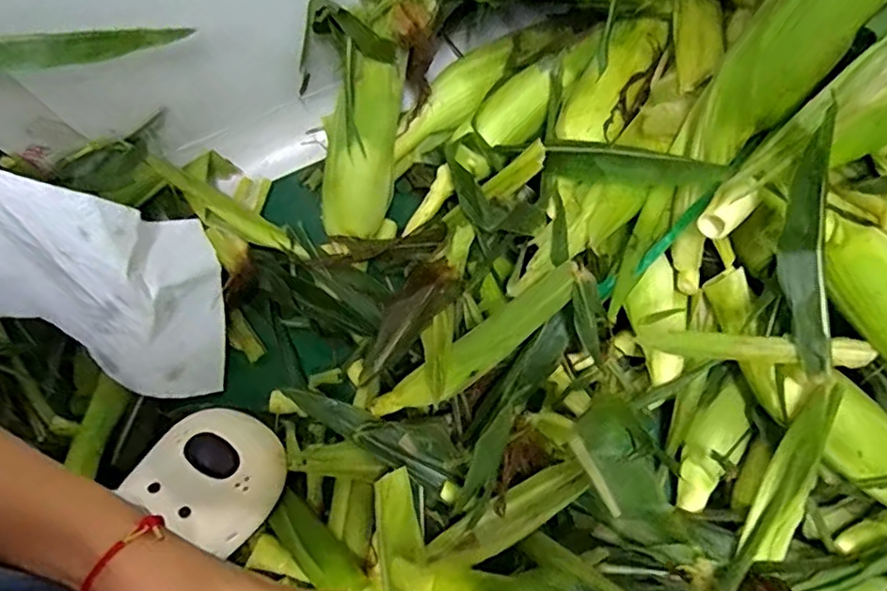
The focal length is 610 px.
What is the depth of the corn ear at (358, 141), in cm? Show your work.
Edges: (351, 43), (330, 236)
True size: about 18.4 cm
Size in pixels = sqrt((351 - 330)^2 + (236 - 43)^2) = 194 px
Distance = focal length * true size / size in pixels = 610 * 18.4 / 194 = 57.9 cm
